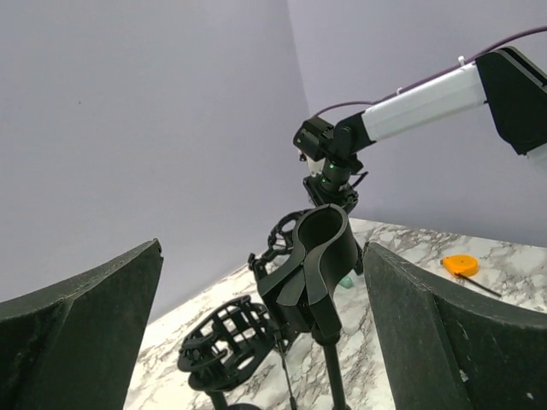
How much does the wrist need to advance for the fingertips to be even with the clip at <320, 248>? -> Roughly 5 centimetres.
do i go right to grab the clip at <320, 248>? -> Yes.
